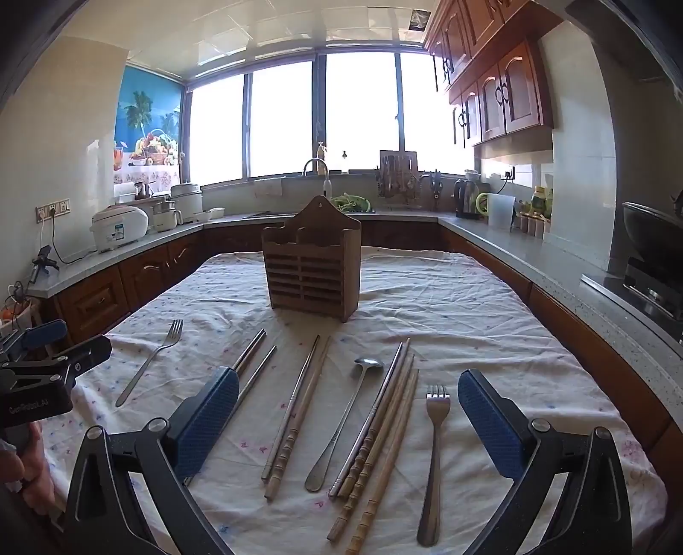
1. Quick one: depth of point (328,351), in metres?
0.325 metres.
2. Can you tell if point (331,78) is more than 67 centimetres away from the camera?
Yep.
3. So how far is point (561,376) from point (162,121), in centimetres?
277.1 centimetres.
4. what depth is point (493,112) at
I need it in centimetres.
95.6 centimetres.
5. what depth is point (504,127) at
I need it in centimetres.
87.4 centimetres.
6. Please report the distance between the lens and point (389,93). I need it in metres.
1.669 metres.
